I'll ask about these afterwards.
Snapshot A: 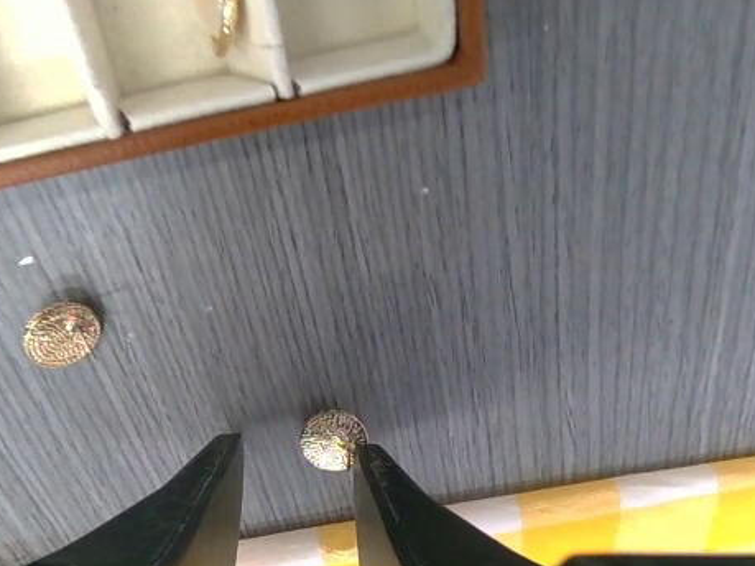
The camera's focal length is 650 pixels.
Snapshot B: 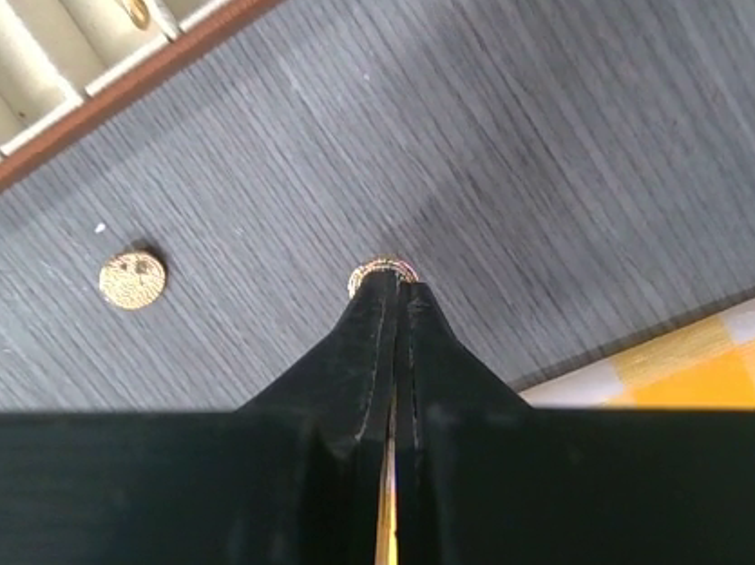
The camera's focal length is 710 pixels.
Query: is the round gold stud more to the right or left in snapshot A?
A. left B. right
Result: A. left
